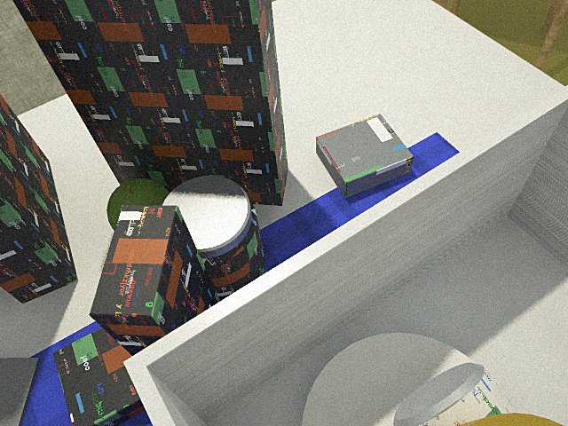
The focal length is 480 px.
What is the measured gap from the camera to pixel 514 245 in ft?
1.59

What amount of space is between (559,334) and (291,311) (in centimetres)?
26.0

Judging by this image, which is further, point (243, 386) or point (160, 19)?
point (243, 386)

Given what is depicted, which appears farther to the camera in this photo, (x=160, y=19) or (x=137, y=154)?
(x=137, y=154)

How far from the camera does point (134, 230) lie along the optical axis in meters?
0.32

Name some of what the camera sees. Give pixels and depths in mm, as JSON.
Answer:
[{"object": "jar", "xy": [222, 230], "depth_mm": 402}, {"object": "box", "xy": [363, 155], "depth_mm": 531}]

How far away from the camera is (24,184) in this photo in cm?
46.0

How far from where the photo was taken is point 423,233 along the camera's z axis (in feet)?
1.29

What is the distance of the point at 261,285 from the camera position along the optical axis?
0.974 ft

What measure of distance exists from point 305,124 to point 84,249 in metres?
0.30

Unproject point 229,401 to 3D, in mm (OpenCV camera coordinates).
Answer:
(-46, 159, 406)

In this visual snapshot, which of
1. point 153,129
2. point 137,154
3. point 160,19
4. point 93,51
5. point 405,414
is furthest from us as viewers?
point 137,154

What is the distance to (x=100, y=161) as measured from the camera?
593 millimetres

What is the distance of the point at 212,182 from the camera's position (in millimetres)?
431

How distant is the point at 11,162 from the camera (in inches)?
17.61

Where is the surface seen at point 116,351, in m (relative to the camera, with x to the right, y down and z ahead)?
(-0.148, 0.122, 0.426)

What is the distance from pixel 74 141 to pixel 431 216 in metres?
0.46

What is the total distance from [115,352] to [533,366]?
36.5 cm
